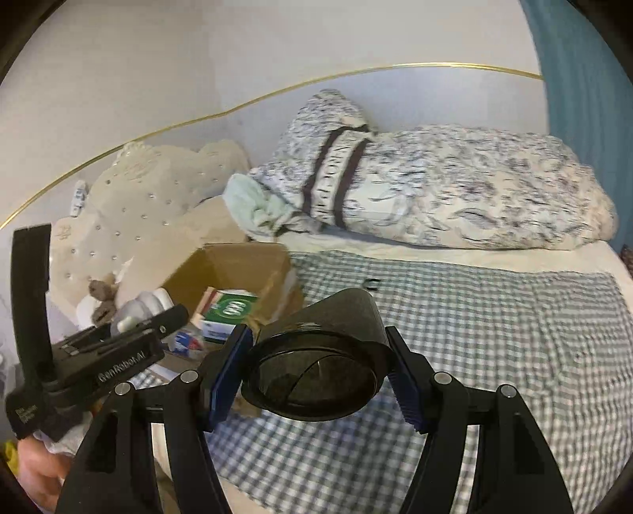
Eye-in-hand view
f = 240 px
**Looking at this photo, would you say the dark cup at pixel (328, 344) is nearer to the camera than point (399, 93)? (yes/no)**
yes

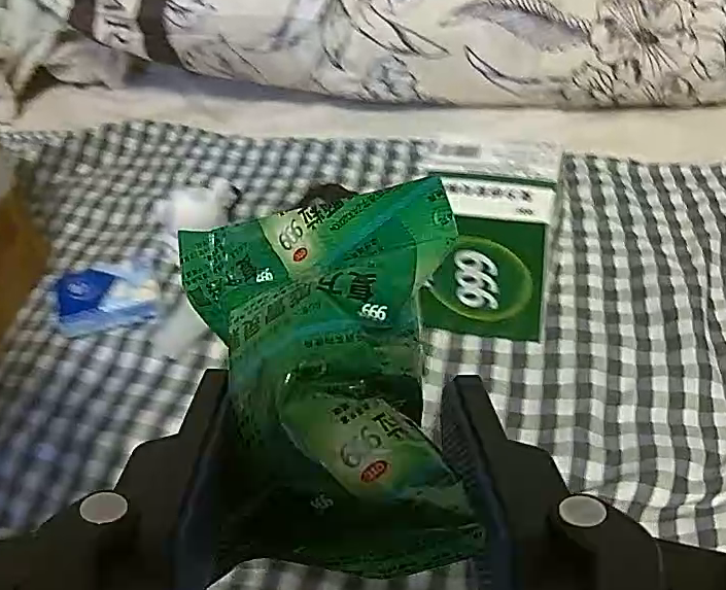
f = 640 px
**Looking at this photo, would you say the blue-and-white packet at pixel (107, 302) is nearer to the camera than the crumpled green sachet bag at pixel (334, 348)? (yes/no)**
no

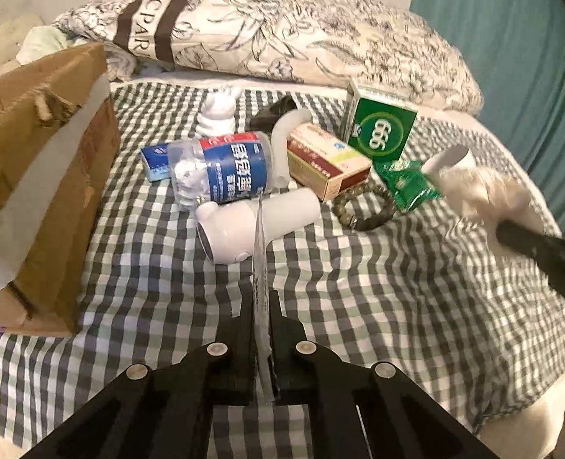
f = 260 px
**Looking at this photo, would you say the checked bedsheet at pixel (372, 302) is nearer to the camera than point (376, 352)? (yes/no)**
no

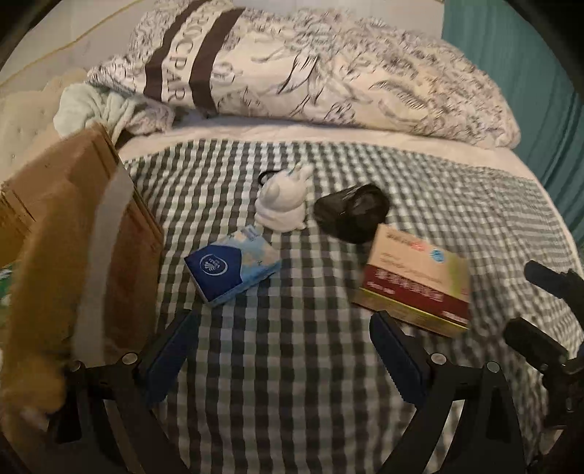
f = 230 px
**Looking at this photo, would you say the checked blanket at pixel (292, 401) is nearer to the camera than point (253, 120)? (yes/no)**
yes

